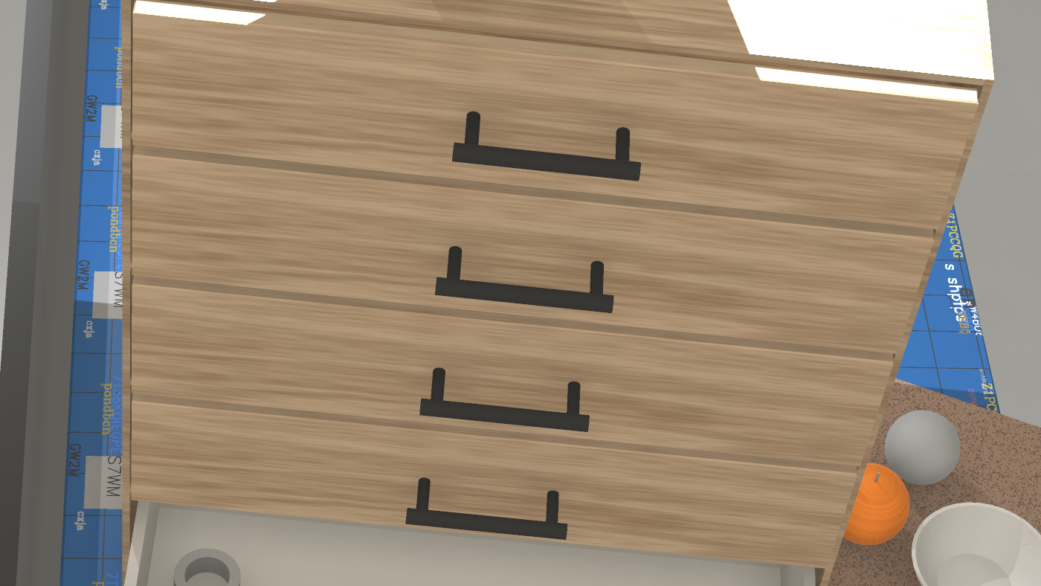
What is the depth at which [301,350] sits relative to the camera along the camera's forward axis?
1.768 meters

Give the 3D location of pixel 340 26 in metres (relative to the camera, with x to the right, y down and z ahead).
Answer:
(-0.100, -0.149, 1.562)

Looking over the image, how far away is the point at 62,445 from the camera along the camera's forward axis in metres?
2.559

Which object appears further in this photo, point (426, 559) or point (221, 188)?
point (426, 559)

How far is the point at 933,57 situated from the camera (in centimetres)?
158.7

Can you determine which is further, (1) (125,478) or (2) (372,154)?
(1) (125,478)

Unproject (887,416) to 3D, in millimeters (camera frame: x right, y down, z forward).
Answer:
(285, 96, 2175)

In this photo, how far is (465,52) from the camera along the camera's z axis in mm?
1565

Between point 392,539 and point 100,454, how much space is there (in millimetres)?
228

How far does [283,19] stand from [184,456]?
1.330 feet

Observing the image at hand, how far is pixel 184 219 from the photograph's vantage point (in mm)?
1680

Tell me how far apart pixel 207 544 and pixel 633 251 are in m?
0.490

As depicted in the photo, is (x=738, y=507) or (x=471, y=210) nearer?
(x=471, y=210)

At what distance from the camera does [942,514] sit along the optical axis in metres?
2.079

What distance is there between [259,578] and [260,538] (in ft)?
0.114

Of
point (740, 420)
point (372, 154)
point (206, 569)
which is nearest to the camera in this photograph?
point (372, 154)

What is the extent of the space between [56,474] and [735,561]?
0.681 meters

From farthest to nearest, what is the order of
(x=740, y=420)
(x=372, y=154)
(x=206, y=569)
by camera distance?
(x=206, y=569) → (x=740, y=420) → (x=372, y=154)

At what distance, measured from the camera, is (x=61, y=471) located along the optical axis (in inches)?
100.53

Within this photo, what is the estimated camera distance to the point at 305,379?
1790mm

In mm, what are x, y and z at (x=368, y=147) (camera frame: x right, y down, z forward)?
(-88, -84, 1626)

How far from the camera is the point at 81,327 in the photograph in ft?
7.051

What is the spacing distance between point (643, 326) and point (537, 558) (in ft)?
1.171
